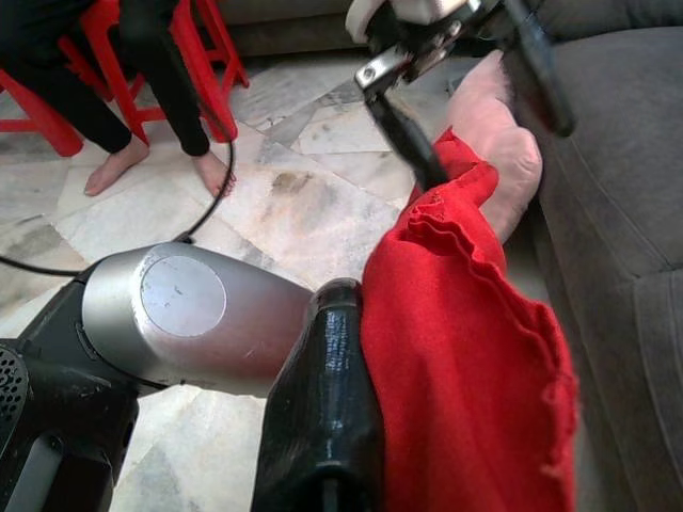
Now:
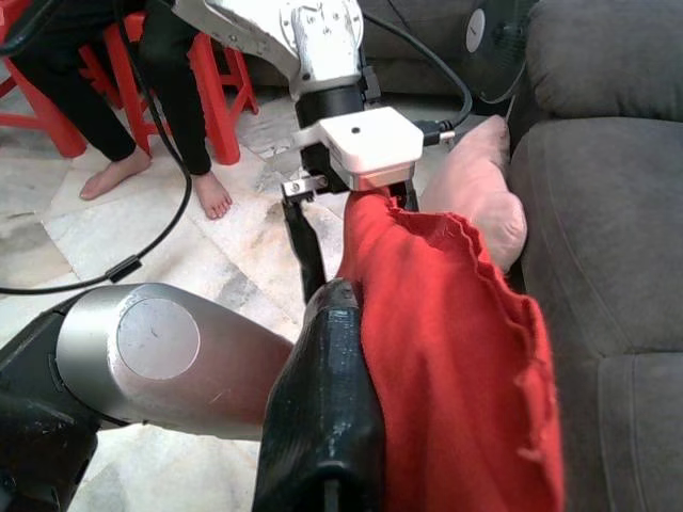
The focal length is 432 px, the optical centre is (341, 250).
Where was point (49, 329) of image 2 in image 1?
[72, 298]
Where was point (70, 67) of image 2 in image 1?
[54, 61]
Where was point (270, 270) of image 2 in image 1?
[284, 241]
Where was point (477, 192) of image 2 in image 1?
[486, 131]
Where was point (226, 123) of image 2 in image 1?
[219, 98]
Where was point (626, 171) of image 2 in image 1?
[643, 84]
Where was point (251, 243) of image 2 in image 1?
[261, 217]
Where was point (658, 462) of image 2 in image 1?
out of view
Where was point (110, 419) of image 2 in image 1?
[147, 383]
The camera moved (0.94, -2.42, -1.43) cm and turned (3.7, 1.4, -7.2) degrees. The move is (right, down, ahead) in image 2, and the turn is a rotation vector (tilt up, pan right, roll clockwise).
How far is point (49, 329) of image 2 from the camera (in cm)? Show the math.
In image 1: (72, 298)
Lens distortion: small
With the camera's turn undone = (72, 298) rotated by (-3.7, -1.4, 7.2) degrees = (49, 292)
Shift in y = 292 - 329 = -37 px
Pixels from centre = 292 - 250 = 42 px
Depth = (focal length * move down - pixels from centre * move ahead) / shift = (432 * (-2.42) - 42 * (-1.43)) / (-37) = (-1045.44 - (-60.06)) / (-37) = -985.38 / (-37) = 26.6 cm
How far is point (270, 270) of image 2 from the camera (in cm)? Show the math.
In image 1: (284, 241)
Lens distortion: small
With the camera's turn undone = (284, 241) rotated by (-3.7, -1.4, 7.2) degrees = (273, 261)
Shift in y = 261 - 270 = -9 px, too small to triangulate
Depth: about 112.2 cm
